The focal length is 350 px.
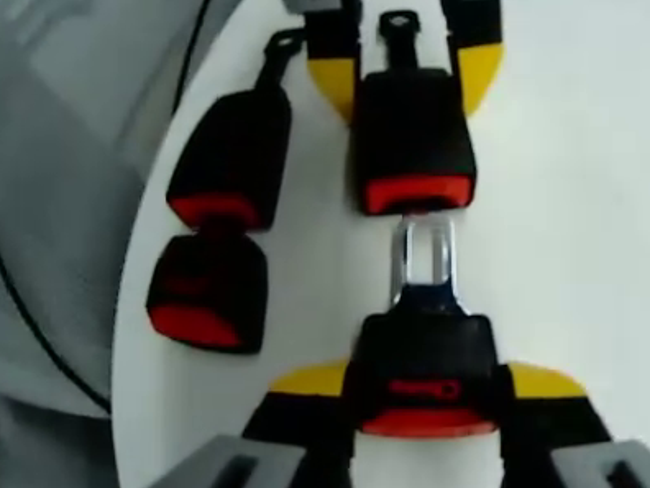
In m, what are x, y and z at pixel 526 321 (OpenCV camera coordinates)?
(0.083, 0.035, 0.127)

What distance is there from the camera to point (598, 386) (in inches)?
4.22

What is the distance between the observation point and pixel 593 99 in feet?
0.501

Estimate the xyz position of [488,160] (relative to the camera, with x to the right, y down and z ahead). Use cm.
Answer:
(8.0, -4.2, 15.5)

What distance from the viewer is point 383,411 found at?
0.111 m

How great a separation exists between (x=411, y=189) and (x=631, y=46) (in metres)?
0.240

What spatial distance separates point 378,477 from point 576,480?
0.099m

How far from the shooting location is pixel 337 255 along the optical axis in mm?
157

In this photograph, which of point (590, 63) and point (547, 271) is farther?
point (590, 63)

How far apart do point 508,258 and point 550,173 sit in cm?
5.4

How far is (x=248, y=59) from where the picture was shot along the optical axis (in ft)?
0.735

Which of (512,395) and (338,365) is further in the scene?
(338,365)

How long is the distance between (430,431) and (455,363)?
2.6 centimetres

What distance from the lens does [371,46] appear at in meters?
0.202

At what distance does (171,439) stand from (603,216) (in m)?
0.246

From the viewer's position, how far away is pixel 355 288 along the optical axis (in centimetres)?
15.0

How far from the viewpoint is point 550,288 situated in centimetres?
12.8

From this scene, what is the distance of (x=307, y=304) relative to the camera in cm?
15.2

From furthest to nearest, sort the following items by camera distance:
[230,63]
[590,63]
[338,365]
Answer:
[230,63] → [590,63] → [338,365]

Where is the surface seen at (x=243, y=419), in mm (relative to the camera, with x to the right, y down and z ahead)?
(-41, 79, 142)

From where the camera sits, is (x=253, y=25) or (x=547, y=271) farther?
(x=253, y=25)

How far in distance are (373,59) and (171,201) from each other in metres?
0.146

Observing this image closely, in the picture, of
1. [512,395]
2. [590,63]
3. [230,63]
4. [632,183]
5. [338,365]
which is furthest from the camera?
[230,63]
